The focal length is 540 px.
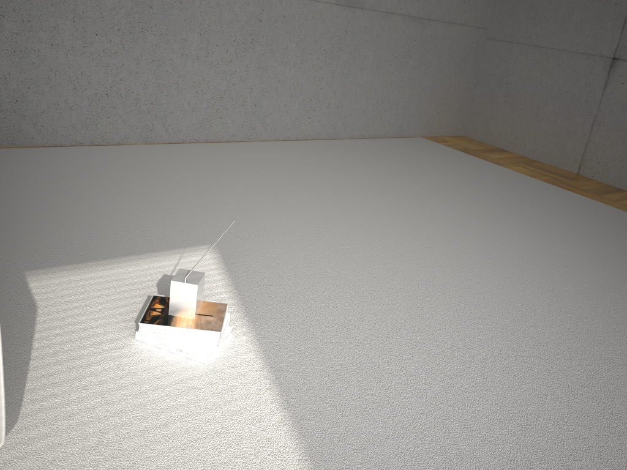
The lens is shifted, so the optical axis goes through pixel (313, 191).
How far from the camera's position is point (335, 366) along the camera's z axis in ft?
6.00

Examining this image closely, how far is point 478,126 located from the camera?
603cm

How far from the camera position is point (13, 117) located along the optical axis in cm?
346

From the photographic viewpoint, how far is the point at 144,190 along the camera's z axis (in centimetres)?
313

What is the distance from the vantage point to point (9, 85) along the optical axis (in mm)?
3385

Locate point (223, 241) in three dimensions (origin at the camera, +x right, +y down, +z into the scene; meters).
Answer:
(-0.44, 0.24, 2.63)

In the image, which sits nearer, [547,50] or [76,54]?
[76,54]

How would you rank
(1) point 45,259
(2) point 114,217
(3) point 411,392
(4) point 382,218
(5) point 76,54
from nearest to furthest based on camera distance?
(3) point 411,392 → (1) point 45,259 → (2) point 114,217 → (4) point 382,218 → (5) point 76,54

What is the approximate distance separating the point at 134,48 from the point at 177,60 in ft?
1.06

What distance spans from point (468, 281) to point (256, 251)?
1022mm

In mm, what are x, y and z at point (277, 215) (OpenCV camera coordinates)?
(-205, 135, 3047)

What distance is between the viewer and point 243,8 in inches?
162

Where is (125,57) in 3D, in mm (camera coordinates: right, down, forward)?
(-1299, -924, 3733)

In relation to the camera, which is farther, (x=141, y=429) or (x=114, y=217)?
(x=114, y=217)

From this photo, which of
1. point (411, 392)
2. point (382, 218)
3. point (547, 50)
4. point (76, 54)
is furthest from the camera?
point (547, 50)

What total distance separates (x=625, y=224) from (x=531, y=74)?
7.05ft

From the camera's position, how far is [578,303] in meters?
2.54

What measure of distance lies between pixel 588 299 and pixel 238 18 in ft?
9.99

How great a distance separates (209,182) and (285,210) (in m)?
0.59

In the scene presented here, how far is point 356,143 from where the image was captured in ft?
16.6

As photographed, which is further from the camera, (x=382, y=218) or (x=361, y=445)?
(x=382, y=218)

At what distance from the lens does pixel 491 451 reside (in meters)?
1.56

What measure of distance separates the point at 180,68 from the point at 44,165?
1.23 meters
